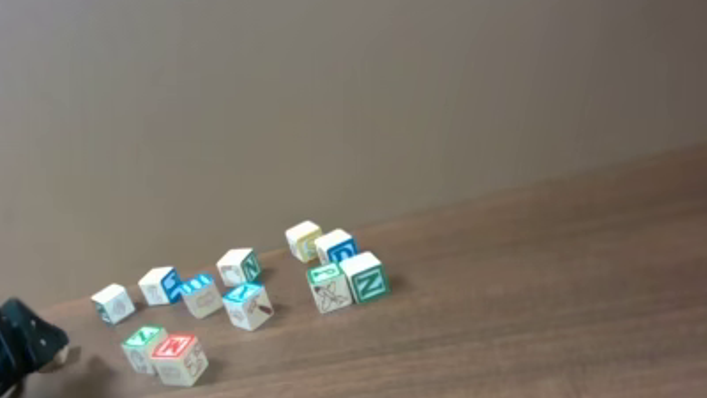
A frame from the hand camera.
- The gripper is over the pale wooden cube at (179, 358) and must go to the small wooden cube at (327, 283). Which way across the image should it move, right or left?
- Right
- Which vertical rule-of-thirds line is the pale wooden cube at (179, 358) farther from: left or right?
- Right
